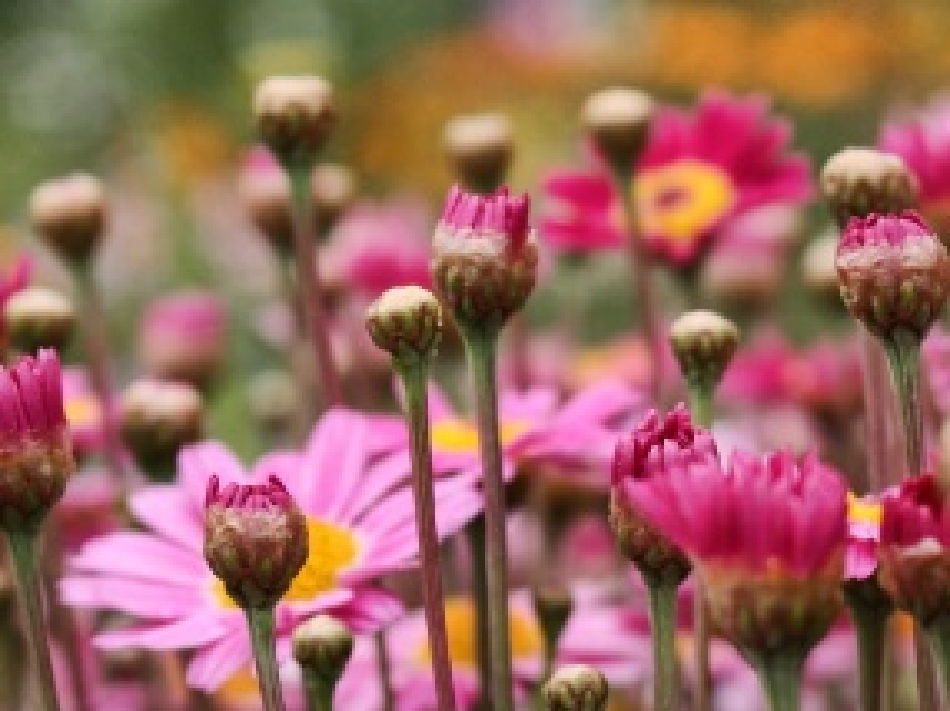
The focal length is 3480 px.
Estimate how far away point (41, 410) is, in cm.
35.0
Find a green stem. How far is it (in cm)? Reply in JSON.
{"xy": [493, 523], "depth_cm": 35.6}
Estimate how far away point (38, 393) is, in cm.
34.9
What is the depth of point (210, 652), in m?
0.385
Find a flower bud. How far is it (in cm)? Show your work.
Location: (483, 257)
Opposite edges: (483, 330), (486, 194)
Size in pixels = √((486 - 483)² + (330 - 194)²) = 136 px
True size ≈ 1.4 cm
Distance = focal length · true size / size in pixels = 3480 · 1.4 / 136 = 35.8 cm
